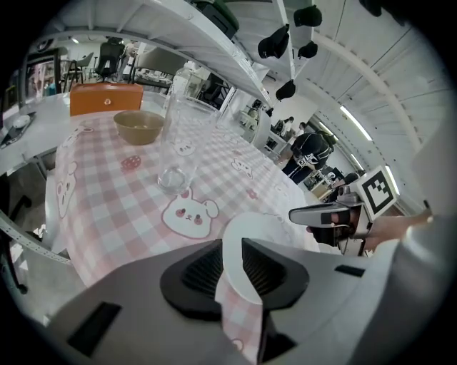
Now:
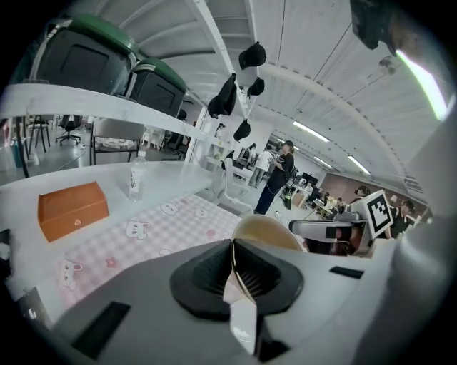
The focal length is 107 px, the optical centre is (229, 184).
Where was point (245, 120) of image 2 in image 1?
[291, 80]
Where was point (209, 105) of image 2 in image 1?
[260, 44]
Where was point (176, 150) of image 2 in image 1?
[211, 101]
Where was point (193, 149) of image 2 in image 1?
[230, 101]
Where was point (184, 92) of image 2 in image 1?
[236, 29]
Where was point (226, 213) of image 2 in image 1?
[254, 149]
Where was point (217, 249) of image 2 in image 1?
on the gripper
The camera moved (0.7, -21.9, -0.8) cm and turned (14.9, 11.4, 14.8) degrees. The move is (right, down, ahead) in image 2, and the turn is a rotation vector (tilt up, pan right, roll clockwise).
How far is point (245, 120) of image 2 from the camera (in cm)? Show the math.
Same point in image 1: (291, 80)
Lens distortion: too large to triangulate
Depth ≈ 117.5 cm
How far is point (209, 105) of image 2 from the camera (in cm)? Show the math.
Same point in image 1: (260, 44)
Lens distortion: too large to triangulate
Depth ≈ 48.5 cm
